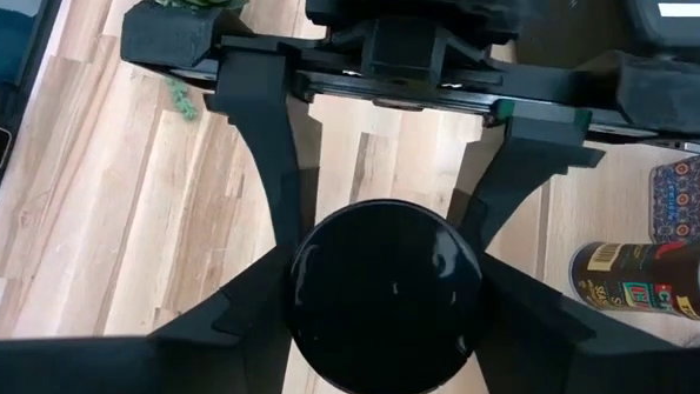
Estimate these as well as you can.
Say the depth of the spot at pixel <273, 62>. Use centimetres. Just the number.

12

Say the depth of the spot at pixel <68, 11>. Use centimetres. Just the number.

42

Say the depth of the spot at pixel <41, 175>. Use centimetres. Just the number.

39

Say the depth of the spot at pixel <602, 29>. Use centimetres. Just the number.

34

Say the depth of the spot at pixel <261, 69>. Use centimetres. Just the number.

12

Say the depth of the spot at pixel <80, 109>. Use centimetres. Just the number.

41

